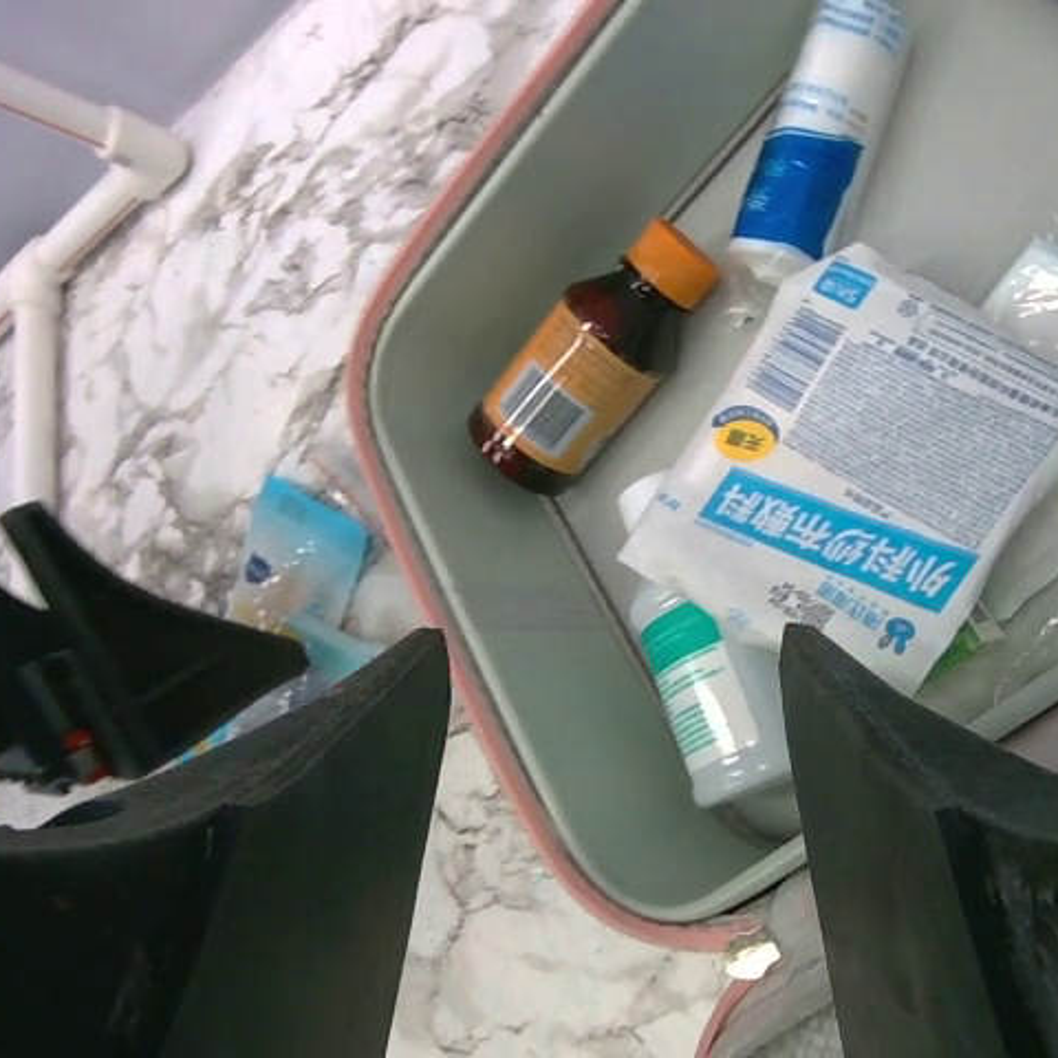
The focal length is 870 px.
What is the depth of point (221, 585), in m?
0.49
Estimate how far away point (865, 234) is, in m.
0.27
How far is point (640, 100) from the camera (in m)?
0.27
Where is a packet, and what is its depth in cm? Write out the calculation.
Location: (858, 474)
Endpoints: (769, 646), (974, 309)
Apparent size = sqrt((974 - 769)^2 + (646 - 309)^2) = 394 px
Physical size: about 10.3 cm
Depth = focal length * physical size / apparent size = 870 * 10.3 / 394 = 22.7 cm
